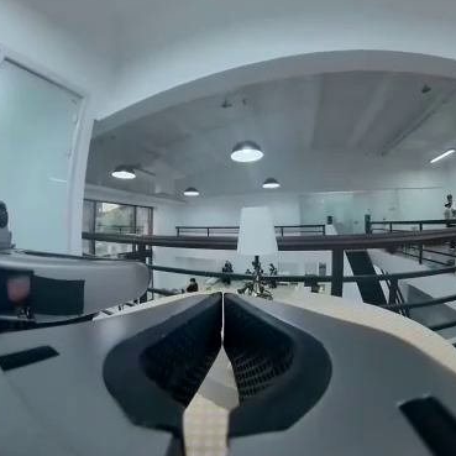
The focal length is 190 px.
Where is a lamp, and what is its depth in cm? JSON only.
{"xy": [257, 244], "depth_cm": 63.5}
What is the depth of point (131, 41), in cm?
163.4
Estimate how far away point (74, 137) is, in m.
1.404
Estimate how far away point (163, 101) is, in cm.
143.8
